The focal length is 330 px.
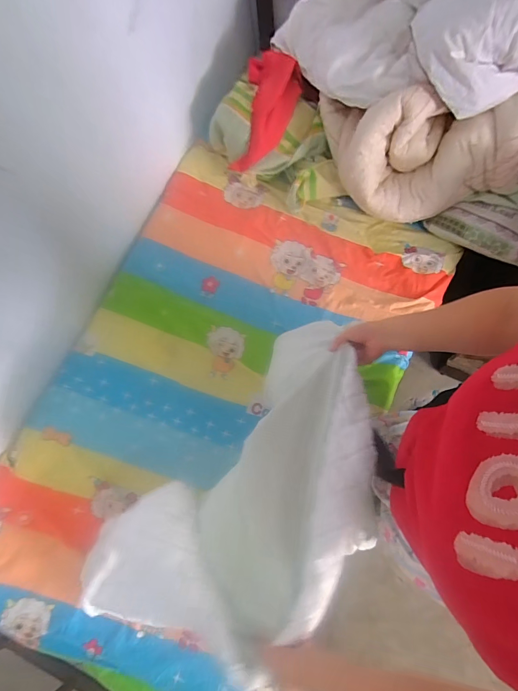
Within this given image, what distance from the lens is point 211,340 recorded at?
3.428ft

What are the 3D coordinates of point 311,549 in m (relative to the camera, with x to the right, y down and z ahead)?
(0.087, 0.342, 0.479)

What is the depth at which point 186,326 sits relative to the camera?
3.507ft

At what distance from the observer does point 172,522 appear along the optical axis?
0.59m

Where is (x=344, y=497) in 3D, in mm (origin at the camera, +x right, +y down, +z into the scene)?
(140, 252, 481)

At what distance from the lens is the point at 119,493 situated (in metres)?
0.88

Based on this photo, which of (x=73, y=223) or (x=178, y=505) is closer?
(x=178, y=505)

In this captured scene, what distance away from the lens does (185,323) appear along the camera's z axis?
3.525ft

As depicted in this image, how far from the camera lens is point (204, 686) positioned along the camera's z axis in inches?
26.20

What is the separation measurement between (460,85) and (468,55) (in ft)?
0.16

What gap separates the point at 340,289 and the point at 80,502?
964mm

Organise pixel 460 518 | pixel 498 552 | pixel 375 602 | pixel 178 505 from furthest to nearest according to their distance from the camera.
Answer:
1. pixel 375 602
2. pixel 178 505
3. pixel 460 518
4. pixel 498 552

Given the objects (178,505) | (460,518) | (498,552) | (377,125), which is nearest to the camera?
(498,552)

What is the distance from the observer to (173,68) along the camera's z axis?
1249mm

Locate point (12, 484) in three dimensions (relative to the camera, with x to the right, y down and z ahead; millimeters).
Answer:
(-660, 396, 913)

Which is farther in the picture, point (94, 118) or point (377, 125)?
point (94, 118)

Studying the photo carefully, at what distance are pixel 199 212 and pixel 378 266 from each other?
62.7 centimetres

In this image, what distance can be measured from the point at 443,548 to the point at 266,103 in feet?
4.37

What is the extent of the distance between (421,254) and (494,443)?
1.00 metres

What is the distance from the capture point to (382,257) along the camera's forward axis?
1.11 metres

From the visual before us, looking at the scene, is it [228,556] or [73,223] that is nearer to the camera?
[228,556]

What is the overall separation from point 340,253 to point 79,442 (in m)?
0.96

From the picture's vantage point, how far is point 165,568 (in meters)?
0.56
